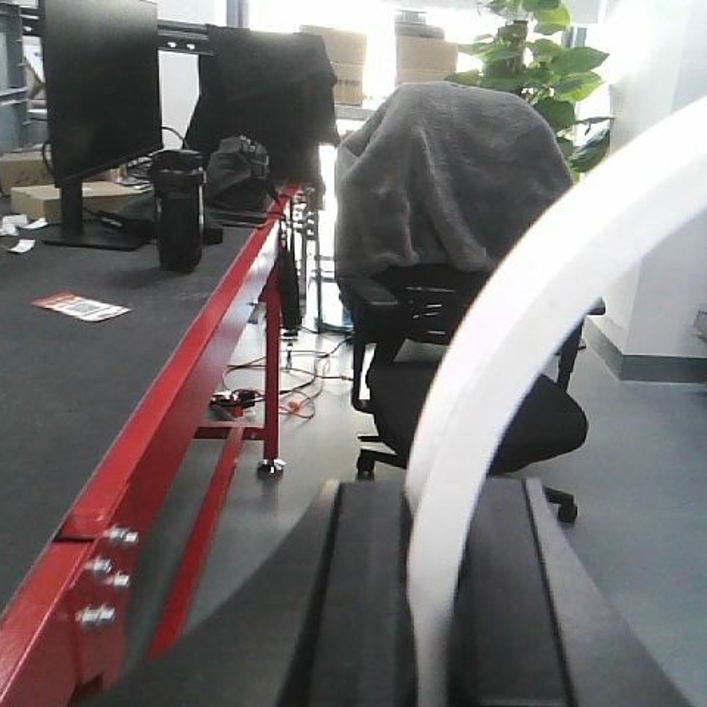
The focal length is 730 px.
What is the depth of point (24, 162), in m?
1.705
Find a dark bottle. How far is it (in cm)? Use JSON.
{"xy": [177, 208], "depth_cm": 123.1}
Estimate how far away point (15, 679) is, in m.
0.460
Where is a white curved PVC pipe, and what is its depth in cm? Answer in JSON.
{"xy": [553, 282], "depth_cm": 8.2}
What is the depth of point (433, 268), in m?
1.870
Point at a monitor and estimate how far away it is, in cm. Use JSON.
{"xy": [99, 87], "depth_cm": 128.2}
